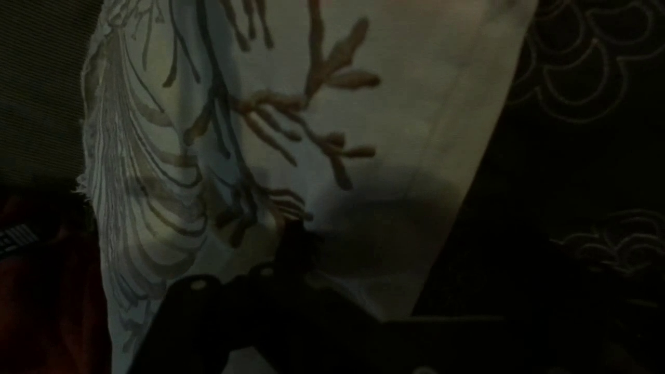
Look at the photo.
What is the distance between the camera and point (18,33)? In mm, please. 531
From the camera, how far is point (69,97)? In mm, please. 582
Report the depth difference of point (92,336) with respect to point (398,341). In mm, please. 523
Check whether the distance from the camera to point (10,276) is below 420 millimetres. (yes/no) No
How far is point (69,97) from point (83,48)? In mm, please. 80
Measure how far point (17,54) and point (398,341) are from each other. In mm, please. 694
